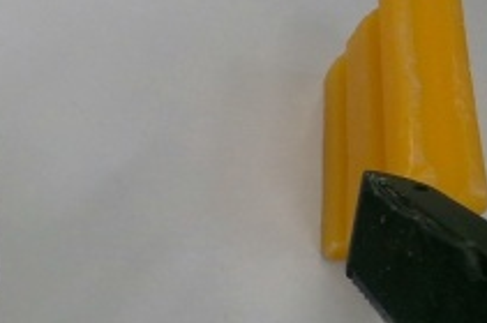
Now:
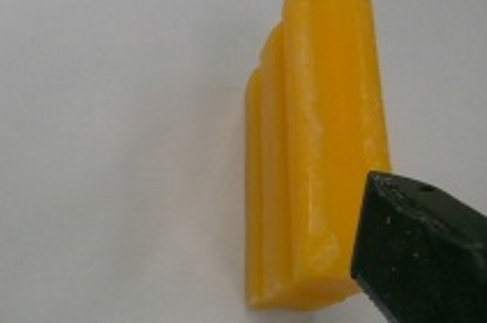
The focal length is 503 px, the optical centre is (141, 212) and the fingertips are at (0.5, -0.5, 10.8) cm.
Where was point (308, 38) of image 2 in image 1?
[407, 14]
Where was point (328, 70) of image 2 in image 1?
[424, 42]
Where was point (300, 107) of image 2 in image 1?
[400, 67]
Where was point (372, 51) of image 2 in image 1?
[462, 32]
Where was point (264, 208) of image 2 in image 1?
[350, 165]
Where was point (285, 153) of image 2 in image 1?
[379, 111]
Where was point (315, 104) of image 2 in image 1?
[413, 65]
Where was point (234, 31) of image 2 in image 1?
[317, 29]
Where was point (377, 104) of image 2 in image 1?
[466, 73]
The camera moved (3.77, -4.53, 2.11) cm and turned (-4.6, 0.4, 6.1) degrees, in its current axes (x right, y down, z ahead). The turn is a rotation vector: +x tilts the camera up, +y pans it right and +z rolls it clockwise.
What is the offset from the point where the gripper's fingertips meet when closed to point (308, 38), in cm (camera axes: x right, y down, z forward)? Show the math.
Same point in image 1: (407, 14)
Lens distortion: small
With the camera's turn undone = (407, 14) rotated by (4.6, -0.4, -6.1) degrees = (387, -62)
Shift in y = -62 - 38 = -100 px
Pixels from centre = -62 - 212 = -274 px
Depth = (focal length * move down - pixels from centre * move ahead) / shift = (503 * (-4.53) - (-274) * 2.11) / (-100) = (-2278.59 - (-578.14)) / (-100) = -1700.45 / (-100) = 17.0 cm
Right of the camera = (x - centre x) * depth / focal length = (308 - 141) * 17.0 / 503 = 5.6 cm
Down from the camera = (y - centre y) * depth / focal length = (38 - 212) * 17.0 / 503 = -5.9 cm
From the fingertips = (right, down, depth) - fingertips = (5.6, -5.9, 17.0) - (0.5, -0.5, 10.8) = (5.1, -5.4, 6.2) cm
Would closing now pinch that exact spot? no
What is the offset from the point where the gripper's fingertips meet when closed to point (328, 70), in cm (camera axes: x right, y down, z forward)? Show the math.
Same point in image 1: (424, 42)
Lens distortion: small
With the camera's turn undone = (424, 42) rotated by (4.6, -0.4, -6.1) degrees = (406, -34)
Shift in y = -34 - 70 = -104 px
Pixels from centre = -34 - 212 = -246 px
Depth = (focal length * move down - pixels from centre * move ahead) / shift = (503 * (-4.53) - (-246) * 2.11) / (-104) = (-2278.59 - (-519.06)) / (-104) = -1759.53 / (-104) = 16.9 cm
Right of the camera = (x - centre x) * depth / focal length = (328 - 141) * 16.9 / 503 = 6.3 cm
Down from the camera = (y - centre y) * depth / focal length = (70 - 212) * 16.9 / 503 = -4.8 cm
From the fingertips = (right, down, depth) - fingertips = (6.3, -4.8, 16.9) - (0.5, -0.5, 10.8) = (5.8, -4.3, 6.1) cm
Would closing now pinch that exact spot? no
